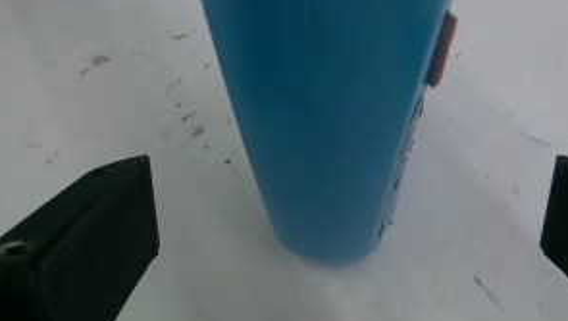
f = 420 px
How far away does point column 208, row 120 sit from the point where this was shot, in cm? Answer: Depth: 20.3 centimeters.
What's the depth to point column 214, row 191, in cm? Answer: Approximately 18.5 centimeters.
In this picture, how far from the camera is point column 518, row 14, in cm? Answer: Close to 21.6 centimeters.
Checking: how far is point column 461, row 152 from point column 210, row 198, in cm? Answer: Just about 11.2 centimeters.
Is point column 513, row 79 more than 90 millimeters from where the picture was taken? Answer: Yes
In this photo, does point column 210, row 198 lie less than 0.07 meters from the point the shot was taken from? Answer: No
